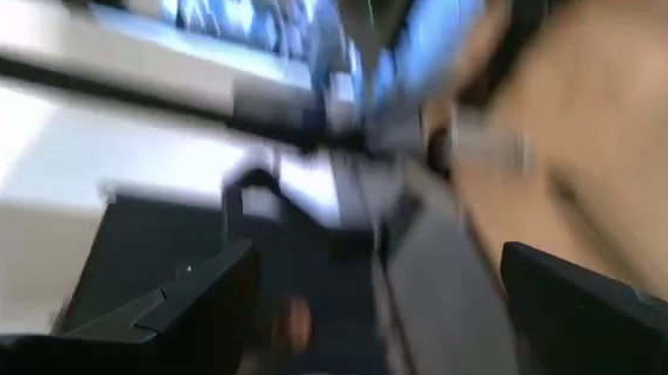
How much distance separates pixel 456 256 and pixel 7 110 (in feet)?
10.19

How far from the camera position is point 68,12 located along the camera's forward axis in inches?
123.17

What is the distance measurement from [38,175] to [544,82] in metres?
2.78

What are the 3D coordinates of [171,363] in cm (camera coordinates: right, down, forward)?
(-2.6, 2.9, 6.3)

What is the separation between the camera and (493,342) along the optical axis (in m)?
0.54

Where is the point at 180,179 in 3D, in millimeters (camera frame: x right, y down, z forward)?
(-1074, -58, 2754)

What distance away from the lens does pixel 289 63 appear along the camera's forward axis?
11.429 ft

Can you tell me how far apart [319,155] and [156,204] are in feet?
6.58

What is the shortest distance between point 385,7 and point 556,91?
2.041ft

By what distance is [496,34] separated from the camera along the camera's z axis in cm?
65.3

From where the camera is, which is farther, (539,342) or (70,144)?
(70,144)

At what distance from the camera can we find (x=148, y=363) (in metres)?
0.06

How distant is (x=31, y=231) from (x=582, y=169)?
2.57 m

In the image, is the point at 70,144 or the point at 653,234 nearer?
the point at 653,234

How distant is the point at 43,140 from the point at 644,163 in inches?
125.04

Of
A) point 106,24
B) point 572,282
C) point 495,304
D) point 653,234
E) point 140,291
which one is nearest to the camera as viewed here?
point 572,282

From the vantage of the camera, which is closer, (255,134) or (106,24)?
(255,134)

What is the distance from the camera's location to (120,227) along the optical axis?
215.9 centimetres

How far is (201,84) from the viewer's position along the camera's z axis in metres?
3.38

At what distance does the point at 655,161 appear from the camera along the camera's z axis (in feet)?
0.83

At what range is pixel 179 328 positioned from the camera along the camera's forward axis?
6.5cm

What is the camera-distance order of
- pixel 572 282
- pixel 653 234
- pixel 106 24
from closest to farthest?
pixel 572 282, pixel 653 234, pixel 106 24

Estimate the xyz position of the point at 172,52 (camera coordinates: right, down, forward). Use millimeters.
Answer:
(-1377, -1153, 3344)
